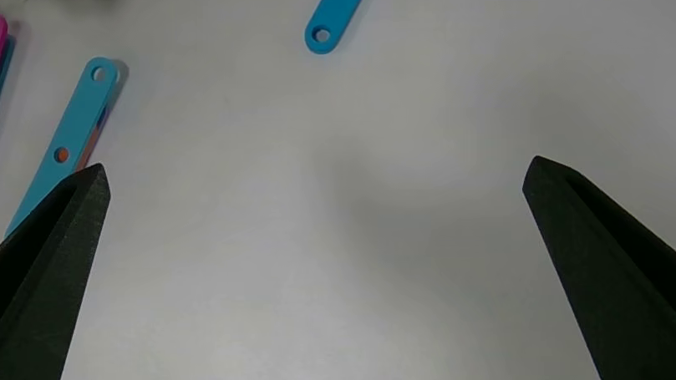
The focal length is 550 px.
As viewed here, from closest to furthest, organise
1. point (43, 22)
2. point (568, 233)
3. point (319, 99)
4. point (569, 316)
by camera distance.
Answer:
point (568, 233) → point (569, 316) → point (319, 99) → point (43, 22)

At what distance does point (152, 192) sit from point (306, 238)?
0.090 metres

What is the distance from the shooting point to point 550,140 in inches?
10.83

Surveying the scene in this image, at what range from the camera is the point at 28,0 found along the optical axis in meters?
0.319

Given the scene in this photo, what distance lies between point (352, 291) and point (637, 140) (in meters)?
0.151

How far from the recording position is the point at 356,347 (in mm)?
267

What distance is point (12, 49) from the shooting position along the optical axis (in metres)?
0.315

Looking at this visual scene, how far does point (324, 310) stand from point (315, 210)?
0.050 meters

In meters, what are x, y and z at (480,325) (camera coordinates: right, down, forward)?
(0.066, 0.064, 0.263)

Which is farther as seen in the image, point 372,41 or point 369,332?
point 372,41

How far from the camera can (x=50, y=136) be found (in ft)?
0.993

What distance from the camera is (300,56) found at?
29.5 cm

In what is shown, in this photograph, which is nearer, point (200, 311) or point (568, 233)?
point (568, 233)

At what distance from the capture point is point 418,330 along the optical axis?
265 millimetres

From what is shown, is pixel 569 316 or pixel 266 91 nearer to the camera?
pixel 569 316

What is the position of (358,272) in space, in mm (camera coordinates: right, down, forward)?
(9, 41, 273)

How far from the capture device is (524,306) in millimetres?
263

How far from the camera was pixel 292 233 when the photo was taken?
0.279m

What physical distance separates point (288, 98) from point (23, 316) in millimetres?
227

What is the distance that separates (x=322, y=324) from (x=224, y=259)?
6.1 cm

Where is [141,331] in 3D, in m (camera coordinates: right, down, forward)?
(-0.105, 0.076, 0.278)

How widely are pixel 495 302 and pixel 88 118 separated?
233mm

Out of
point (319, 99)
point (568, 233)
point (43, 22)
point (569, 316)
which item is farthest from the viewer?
point (43, 22)
